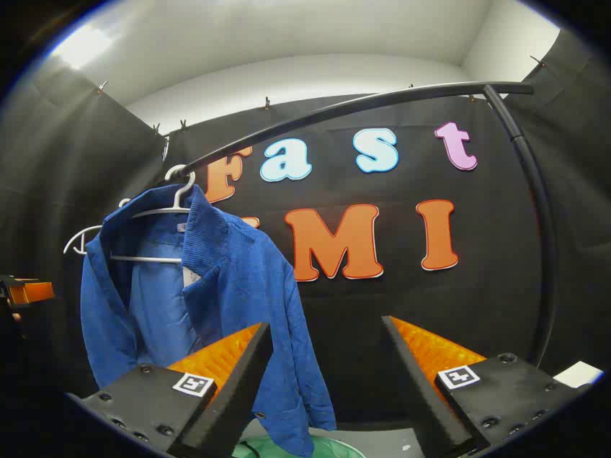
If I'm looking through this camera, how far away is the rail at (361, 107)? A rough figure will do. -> About 256 mm.
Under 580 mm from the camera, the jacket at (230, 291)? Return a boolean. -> True
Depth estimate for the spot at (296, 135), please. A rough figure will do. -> About 1004 mm.
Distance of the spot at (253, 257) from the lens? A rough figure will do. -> About 392 mm.
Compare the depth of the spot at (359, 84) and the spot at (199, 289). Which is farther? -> The spot at (359, 84).
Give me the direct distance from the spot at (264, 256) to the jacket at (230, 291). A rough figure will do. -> About 93 mm.
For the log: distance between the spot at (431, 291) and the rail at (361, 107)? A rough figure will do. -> About 831 mm.
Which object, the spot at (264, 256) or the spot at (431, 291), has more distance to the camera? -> The spot at (431, 291).
